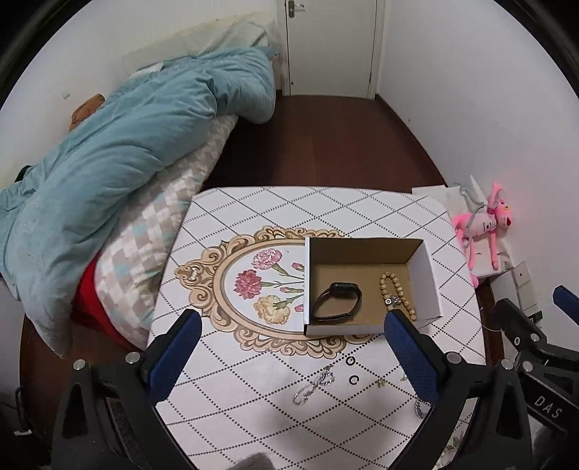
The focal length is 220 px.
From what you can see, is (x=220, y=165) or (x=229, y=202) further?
(x=220, y=165)

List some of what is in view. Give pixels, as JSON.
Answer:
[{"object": "chain", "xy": [418, 408]}]

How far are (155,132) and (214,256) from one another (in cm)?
31.0

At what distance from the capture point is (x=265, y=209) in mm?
419

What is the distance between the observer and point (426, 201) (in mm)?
423

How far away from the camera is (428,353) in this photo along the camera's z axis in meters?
0.069

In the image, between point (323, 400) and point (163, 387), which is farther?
point (323, 400)

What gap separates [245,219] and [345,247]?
0.198 m

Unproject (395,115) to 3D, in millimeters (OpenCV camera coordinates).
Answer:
(868, -1100, 1482)

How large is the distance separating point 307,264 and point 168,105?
513 mm

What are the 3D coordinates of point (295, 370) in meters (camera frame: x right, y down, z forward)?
(0.005, 0.168, 0.266)

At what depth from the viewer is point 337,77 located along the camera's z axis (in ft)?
5.396

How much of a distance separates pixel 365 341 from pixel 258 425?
0.627 ft

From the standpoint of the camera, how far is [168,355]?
7.2 cm

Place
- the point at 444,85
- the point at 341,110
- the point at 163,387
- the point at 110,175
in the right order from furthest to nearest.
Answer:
the point at 341,110
the point at 444,85
the point at 110,175
the point at 163,387

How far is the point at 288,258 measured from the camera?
1.181 ft

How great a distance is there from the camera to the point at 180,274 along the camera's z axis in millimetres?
348

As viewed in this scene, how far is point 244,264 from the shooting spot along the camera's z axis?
14.07 inches
